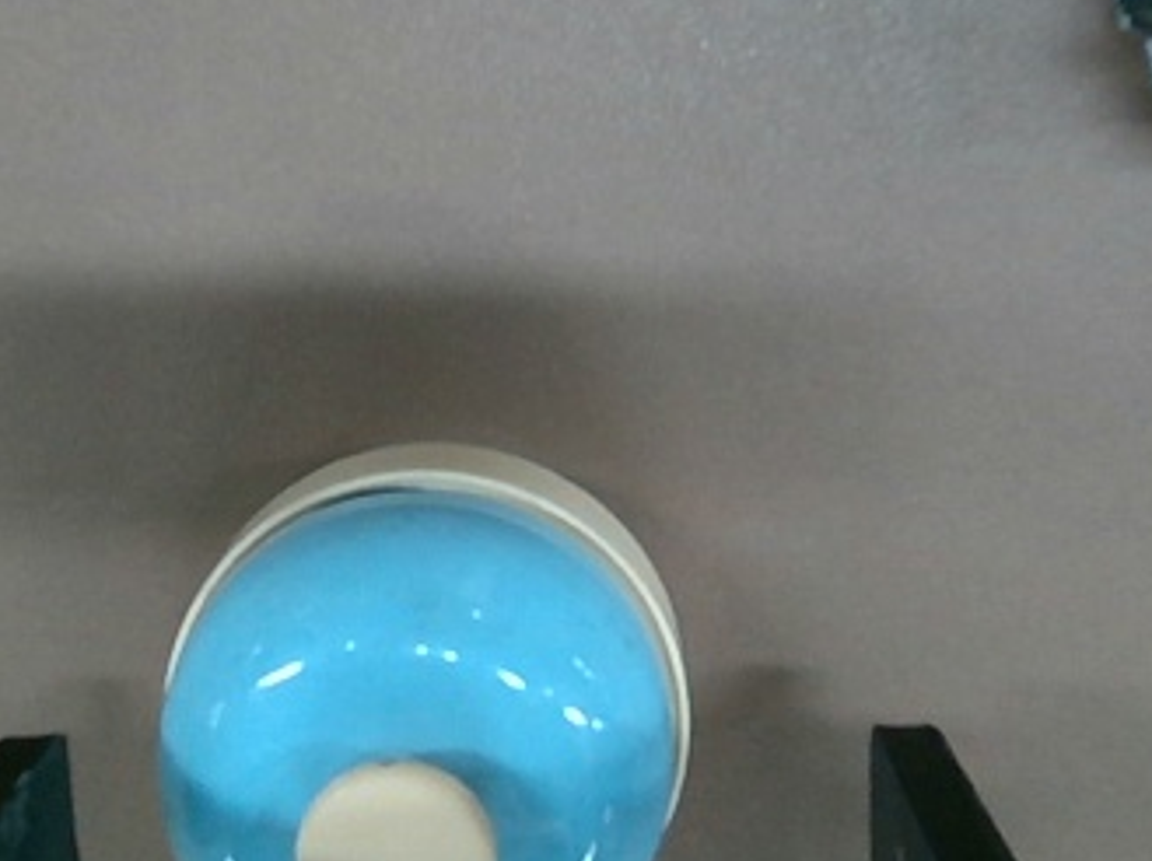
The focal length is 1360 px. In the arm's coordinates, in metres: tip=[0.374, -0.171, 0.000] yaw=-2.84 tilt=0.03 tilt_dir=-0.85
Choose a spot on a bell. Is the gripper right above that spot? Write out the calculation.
Bell: at (421, 768)
Where the gripper would land: (471, 757)
Error right in the picture ≈ -0.002 m
Error up in the picture ≈ 0.012 m
Picture right, in the arm's axes = (cos(yaw), sin(yaw)) = (cos(-2.84), sin(-2.84)) = (-0.955, -0.297)
Picture up, in the arm's axes = (-sin(yaw), cos(yaw)) = (0.297, -0.955)
Move = error right * picture right + error up * picture up = -0.002 * (-0.955, -0.297) + 0.012 * (0.297, -0.955) = (0.005, -0.011) m
New position = tip + move = (0.374, -0.171) + (0.005, -0.011) = (0.379, -0.182) m
Length of the move = sqrt(0.005^2 + (-0.011)^2) = 0.012 m
Lined up (within 0.02 m)? 0.012 < 0.02, so yes
